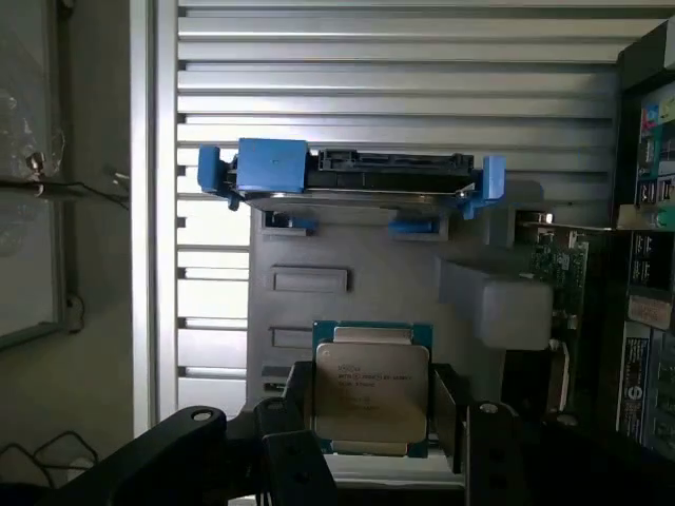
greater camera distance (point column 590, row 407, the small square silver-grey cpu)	Point column 590, row 407
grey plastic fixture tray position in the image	column 402, row 263
